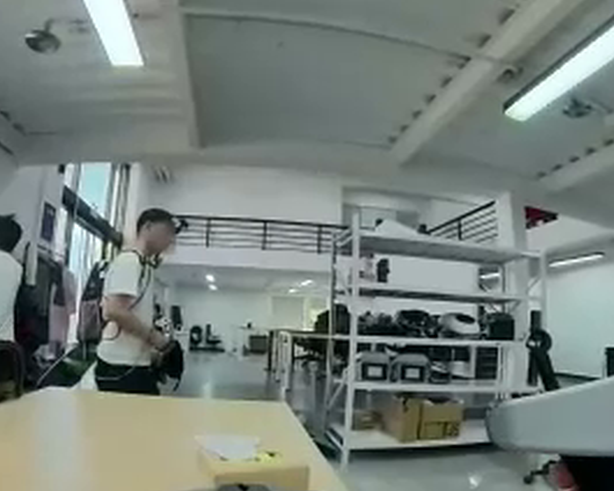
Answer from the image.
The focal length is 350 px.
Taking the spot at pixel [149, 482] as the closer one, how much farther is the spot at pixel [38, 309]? 2.34 m
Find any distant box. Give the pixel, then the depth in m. [256, 468], 0.44 m
